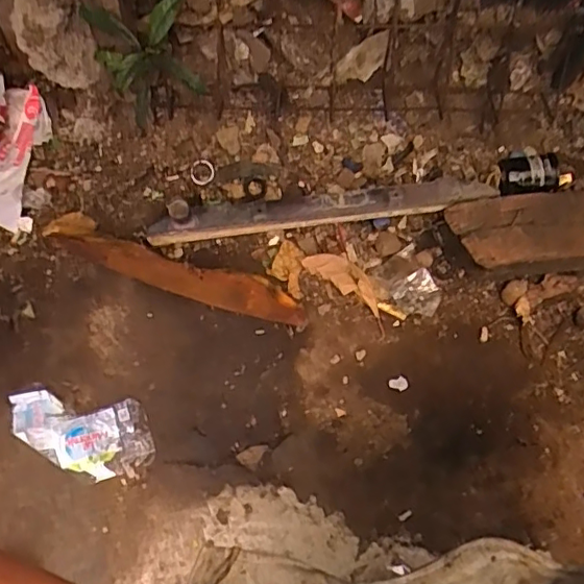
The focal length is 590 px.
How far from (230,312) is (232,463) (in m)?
0.232

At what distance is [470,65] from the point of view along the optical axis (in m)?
0.951

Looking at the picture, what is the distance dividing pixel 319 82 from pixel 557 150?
0.430m

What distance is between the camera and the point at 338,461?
88.5 cm

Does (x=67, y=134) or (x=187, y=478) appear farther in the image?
(x=67, y=134)

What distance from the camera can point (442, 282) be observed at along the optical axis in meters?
0.970

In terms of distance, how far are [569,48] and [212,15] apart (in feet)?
1.795

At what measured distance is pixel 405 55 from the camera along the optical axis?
0.972 meters

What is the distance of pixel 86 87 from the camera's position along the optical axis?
100.6 centimetres

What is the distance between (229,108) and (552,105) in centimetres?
53.2

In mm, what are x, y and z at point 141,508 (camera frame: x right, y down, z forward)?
(-220, 315, 853)

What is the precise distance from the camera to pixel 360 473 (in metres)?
0.878

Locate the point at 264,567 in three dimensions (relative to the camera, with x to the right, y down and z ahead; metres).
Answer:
(-0.018, 0.179, 0.380)

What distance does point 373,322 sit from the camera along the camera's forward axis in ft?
3.139

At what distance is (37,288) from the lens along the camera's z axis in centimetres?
95.8

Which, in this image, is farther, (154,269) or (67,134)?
(67,134)

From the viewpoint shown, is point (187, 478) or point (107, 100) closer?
point (187, 478)

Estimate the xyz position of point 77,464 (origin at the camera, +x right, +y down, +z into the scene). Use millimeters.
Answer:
(-313, 252, 855)

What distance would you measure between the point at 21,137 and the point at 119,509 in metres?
0.657

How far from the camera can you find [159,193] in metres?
0.975

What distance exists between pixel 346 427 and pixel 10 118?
789 mm
